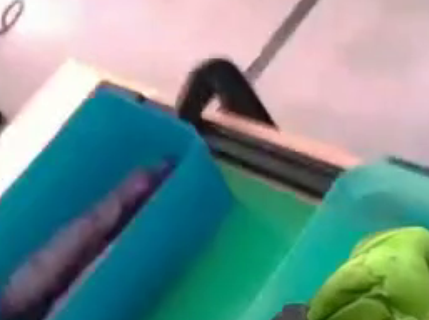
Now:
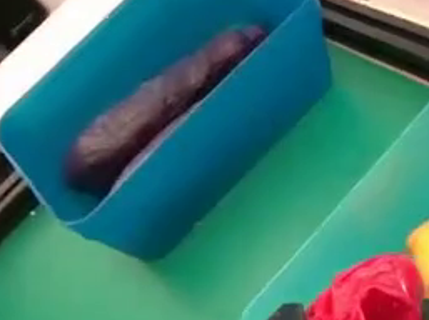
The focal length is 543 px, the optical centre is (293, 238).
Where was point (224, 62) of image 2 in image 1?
[134, 201]
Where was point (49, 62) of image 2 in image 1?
out of view
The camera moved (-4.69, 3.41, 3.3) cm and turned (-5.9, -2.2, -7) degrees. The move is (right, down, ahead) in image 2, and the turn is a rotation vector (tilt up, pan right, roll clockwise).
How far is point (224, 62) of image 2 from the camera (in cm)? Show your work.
In image 1: (134, 201)
Lens distortion: small
With the camera's turn undone = (134, 201) rotated by (5.9, 2.2, 7) degrees = (163, 127)
Disparity in y = 127 - 62 = 65 px
Pixels from centre = 127 - 238 = -111 px
Depth = (focal length * move down - pixels from centre * move ahead) / disparity = (543 * 3.41 - (-111) * 3.3) / 65 = (1851.63 - (-366.3)) / 65 = 2217.93 / 65 = 34.1 cm
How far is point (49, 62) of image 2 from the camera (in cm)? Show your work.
In image 1: out of view, so can't triangulate
Depth by eye ≈ 48.2 cm
